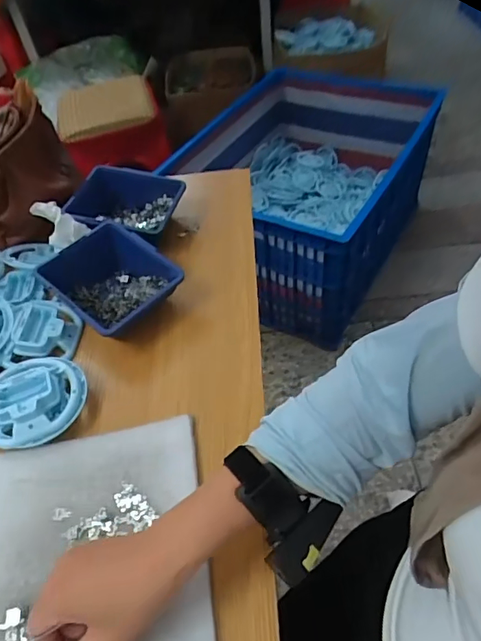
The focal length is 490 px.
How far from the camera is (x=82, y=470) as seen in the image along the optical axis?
0.451m

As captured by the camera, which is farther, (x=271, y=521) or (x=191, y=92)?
(x=191, y=92)

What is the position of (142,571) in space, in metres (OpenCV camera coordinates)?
(-0.066, 0.169, 0.324)

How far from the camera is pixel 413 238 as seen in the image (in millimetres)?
1615

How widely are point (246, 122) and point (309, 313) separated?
0.696 m

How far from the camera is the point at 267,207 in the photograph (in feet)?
5.129

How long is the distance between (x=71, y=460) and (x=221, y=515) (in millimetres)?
186

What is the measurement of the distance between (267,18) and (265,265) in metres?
1.082

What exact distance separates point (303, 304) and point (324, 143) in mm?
678

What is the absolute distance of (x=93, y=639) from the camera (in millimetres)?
320

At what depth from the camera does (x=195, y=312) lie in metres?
0.597

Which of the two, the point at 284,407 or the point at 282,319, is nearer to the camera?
the point at 284,407

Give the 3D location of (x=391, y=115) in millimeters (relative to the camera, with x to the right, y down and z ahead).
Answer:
(470, -639, 1540)

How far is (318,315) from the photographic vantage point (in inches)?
50.23

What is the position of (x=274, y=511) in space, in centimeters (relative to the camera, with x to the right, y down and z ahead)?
(2.5, 14.0, 35.4)

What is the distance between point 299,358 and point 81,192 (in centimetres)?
86.9

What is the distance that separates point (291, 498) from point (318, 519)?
29 millimetres

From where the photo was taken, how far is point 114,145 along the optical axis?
1.390m

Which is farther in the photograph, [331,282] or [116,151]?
[116,151]

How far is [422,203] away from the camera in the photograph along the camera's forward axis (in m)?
1.741

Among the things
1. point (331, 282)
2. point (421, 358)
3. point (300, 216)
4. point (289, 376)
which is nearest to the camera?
point (421, 358)

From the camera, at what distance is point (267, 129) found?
1.647 meters

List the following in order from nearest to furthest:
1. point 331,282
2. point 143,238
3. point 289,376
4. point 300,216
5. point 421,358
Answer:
point 421,358
point 143,238
point 331,282
point 289,376
point 300,216
